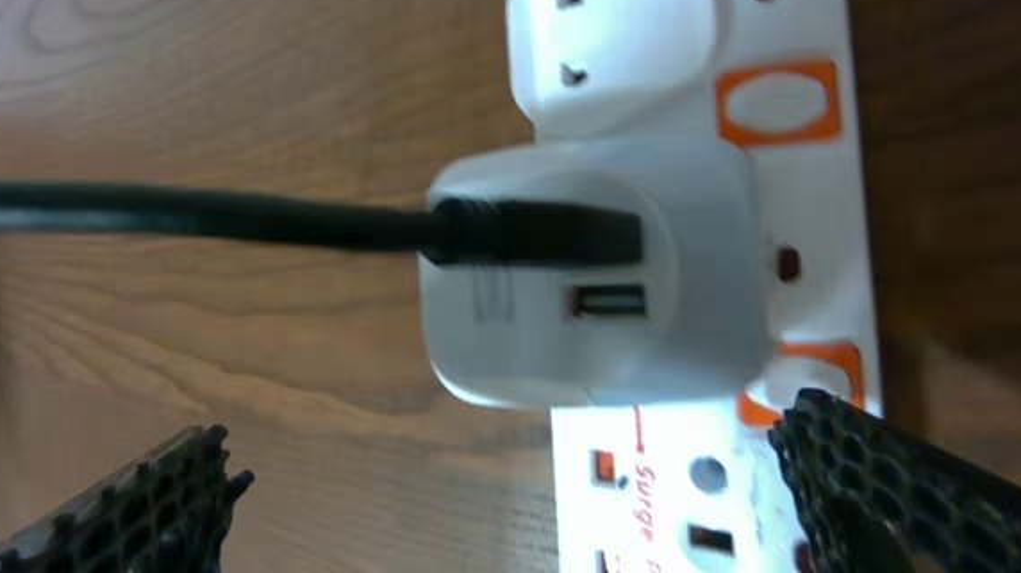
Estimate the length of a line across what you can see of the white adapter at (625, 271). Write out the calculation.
Real span ≈ 6.2 cm
Endpoints: (421, 285), (763, 263)
Apparent span = √((763 - 421)² + (285 - 263)²) = 343 px
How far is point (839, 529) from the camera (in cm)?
7.2
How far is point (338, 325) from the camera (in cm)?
21.6
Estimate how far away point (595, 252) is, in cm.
7.7
